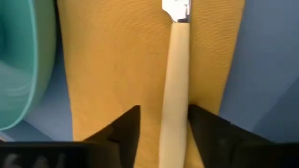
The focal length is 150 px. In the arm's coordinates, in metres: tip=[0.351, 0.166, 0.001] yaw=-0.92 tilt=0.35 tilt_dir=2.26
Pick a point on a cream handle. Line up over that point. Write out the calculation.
Cream handle: pixel (175, 94)
Spot straight below the gripper: (164, 110)
Error right in the image ≈ 0.009 m
Error up in the image ≈ 0.020 m
Image right, in the arm's axes = (cos(yaw), sin(yaw)) = (cos(-0.92), sin(-0.92)) = (0.606, -0.796)
Image up, in the arm's axes = (-sin(yaw), cos(yaw)) = (0.796, 0.606)
Move = error right · image right + error up · image up = 0.009 · (0.606, -0.796) + 0.020 · (0.796, 0.606) = (0.021, 0.005) m
Target = tip + move = (0.351, 0.166) + (0.021, 0.005) = (0.372, 0.171) m
Distance to move = √(0.021² + 0.005²) = 0.022 m
Lined up before the move (within 0.02 m)? 0.022 ≥ 0.02, so no
